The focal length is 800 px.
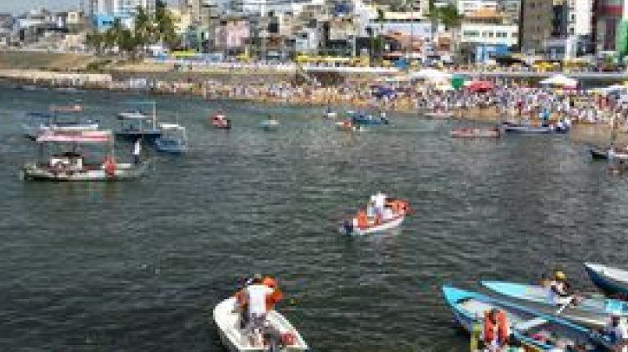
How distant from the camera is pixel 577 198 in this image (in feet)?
135

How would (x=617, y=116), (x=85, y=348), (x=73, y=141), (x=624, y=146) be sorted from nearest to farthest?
1. (x=85, y=348)
2. (x=73, y=141)
3. (x=624, y=146)
4. (x=617, y=116)

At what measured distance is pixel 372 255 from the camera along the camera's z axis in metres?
30.1

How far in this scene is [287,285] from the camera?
26.3 metres

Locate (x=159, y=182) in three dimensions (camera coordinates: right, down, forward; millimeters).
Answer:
(-8723, 342, 47012)

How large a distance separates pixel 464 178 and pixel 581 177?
7.08 metres

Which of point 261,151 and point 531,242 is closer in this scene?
point 531,242

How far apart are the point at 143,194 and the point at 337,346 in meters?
24.6

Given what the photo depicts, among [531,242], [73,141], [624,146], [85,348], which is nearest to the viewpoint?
[85,348]

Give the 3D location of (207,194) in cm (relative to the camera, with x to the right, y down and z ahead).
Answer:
(-558, 96, 4337)

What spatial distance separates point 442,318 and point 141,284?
10003 millimetres

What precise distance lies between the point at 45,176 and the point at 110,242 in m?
14.4

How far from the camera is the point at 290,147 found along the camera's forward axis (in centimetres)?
6356

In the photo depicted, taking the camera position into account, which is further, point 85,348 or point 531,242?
point 531,242

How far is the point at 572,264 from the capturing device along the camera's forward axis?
93.3 feet

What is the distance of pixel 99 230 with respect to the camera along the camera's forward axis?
34.8 metres

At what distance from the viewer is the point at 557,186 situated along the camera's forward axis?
146ft

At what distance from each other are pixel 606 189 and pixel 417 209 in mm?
12088

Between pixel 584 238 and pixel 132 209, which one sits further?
pixel 132 209

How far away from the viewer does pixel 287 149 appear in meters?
61.9

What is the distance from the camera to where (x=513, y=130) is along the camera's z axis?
230 ft

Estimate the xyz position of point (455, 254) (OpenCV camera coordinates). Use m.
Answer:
(5.37, 2.98, 30.22)

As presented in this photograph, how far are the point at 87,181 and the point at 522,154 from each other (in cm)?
3008
